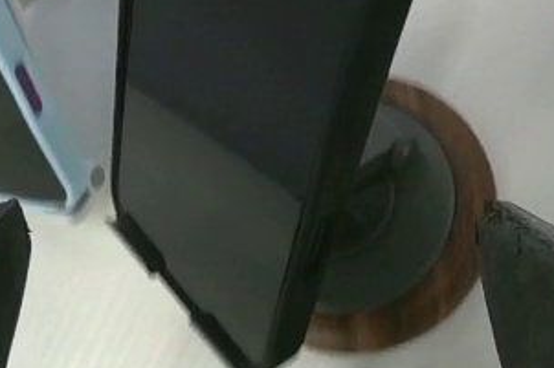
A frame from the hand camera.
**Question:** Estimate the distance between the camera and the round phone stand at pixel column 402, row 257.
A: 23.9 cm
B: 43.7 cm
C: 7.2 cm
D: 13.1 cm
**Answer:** A

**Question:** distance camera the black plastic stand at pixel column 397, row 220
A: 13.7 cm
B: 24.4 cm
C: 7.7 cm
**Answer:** B

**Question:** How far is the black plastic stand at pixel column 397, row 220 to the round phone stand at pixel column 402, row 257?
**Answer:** 1.2 cm.

